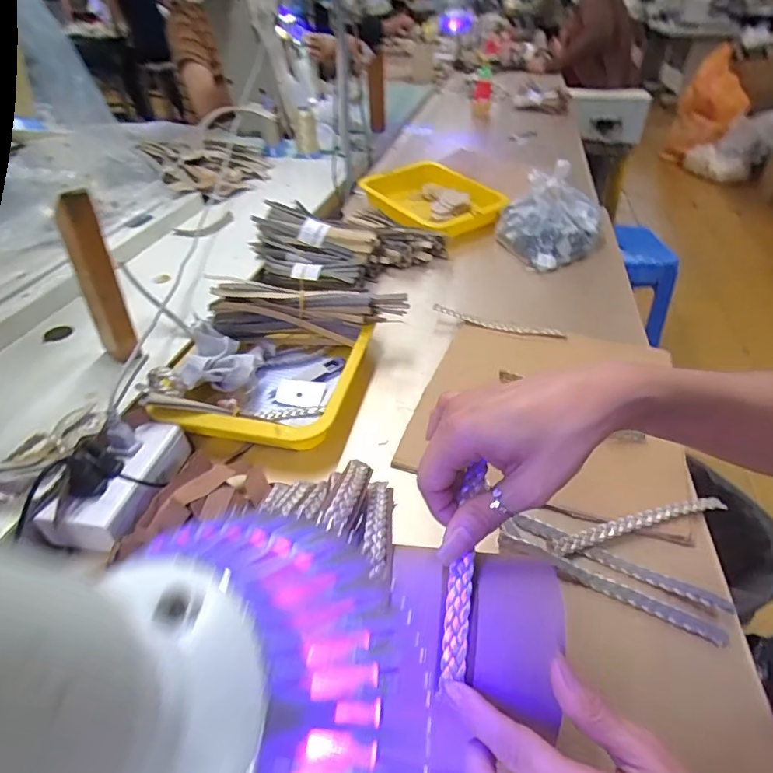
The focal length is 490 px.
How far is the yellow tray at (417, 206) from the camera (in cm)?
93.4
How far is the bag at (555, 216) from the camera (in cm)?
83.2
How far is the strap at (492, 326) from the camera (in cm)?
65.0
